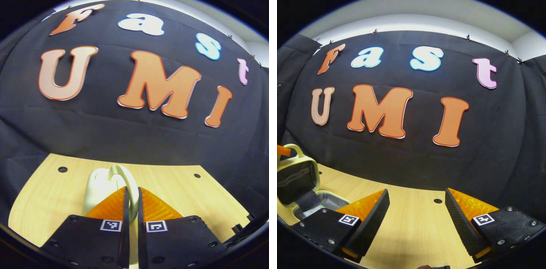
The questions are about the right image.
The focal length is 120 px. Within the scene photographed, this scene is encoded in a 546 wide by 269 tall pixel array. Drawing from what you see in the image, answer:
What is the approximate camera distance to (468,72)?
1.836ft

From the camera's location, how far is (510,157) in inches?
24.07

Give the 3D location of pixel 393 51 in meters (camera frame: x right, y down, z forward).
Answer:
(-0.117, -0.592, 0.576)

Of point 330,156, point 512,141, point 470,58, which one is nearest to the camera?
point 470,58

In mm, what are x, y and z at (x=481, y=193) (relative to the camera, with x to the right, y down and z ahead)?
(521, 497, 674)

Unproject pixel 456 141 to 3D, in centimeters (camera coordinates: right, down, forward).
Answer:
(25.3, 4.3, 63.4)

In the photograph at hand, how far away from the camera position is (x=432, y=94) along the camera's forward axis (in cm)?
59.8

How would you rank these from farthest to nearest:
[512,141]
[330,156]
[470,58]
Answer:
[330,156]
[512,141]
[470,58]

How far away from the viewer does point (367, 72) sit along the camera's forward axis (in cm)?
60.2

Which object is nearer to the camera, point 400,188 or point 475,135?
point 475,135

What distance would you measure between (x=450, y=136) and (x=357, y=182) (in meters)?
0.663

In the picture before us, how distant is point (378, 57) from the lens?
58.7cm

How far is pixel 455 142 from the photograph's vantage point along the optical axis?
2.085ft

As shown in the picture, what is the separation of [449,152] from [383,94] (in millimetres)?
517

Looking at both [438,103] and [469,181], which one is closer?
[438,103]

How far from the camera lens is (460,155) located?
2.125ft

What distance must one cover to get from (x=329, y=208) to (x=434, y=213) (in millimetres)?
522

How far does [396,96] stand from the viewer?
604 millimetres

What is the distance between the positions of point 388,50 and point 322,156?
97.0cm

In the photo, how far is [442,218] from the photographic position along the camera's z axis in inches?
17.07

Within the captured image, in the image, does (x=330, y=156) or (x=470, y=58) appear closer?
(x=470, y=58)

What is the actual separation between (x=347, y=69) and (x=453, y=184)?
1.126 m

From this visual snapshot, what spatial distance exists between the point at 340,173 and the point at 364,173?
21.8 cm
